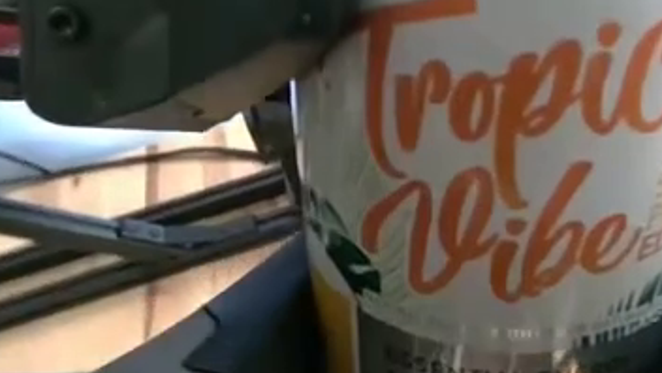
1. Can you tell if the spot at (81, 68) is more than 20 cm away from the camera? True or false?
False.
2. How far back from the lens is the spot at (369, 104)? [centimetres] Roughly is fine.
~6 cm.
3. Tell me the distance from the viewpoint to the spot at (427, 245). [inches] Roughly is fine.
~3 in.
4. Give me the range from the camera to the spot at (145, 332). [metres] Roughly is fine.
~0.54 m.
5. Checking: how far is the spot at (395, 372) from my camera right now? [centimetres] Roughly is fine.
~8 cm.
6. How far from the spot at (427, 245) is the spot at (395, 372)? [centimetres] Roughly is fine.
~2 cm.
